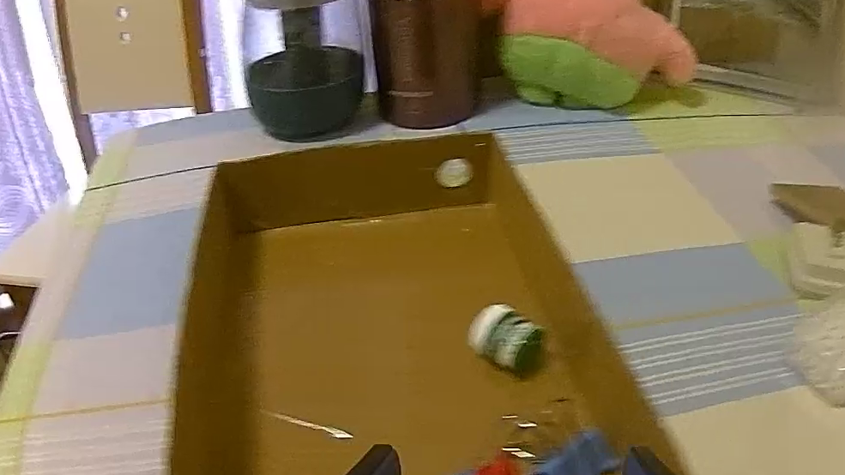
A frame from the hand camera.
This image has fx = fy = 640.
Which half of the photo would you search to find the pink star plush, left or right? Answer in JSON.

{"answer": "right"}

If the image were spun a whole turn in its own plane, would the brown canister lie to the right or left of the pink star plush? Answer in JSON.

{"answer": "left"}

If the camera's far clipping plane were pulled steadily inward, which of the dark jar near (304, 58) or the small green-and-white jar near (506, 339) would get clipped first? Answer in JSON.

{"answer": "the dark jar"}

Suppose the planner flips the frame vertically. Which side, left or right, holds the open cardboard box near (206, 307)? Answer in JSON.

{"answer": "left"}

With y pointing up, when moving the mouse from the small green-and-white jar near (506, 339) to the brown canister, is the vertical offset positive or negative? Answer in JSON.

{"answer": "positive"}

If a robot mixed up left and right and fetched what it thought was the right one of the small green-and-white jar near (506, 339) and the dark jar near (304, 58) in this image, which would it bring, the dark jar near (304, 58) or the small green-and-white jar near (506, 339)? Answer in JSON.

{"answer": "the dark jar"}

